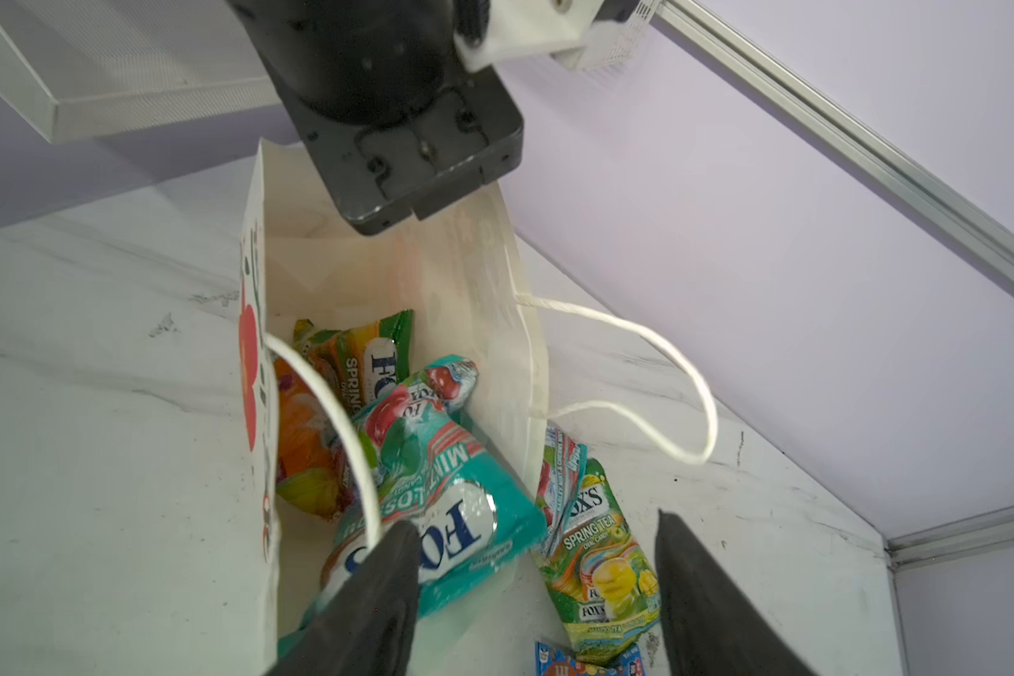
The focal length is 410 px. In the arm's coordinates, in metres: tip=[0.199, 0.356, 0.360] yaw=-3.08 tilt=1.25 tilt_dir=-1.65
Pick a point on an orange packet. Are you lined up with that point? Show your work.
Orange packet: pixel (301, 436)
Spot straight below the gripper: (365, 665)
Gap right in the image ≈ -0.086 m
Gap up in the image ≈ 0.106 m
Image right, in the arm's axes = (cos(yaw), sin(yaw)) = (cos(-3.08), sin(-3.08)) = (-0.998, -0.062)
Image up, in the arm's axes = (-sin(yaw), cos(yaw)) = (0.062, -0.998)
Move = gap right * image right + gap up * image up = -0.086 * (-0.998, -0.062) + 0.106 * (0.062, -0.998) = (0.092, -0.100) m
Goal = tip + move = (0.199, 0.356) + (0.092, -0.100) = (0.291, 0.256) m
Distance to move = sqrt(0.092^2 + (-0.100)^2) = 0.136 m
Lined up (within 0.02 m)? 0.136 >= 0.02, so no
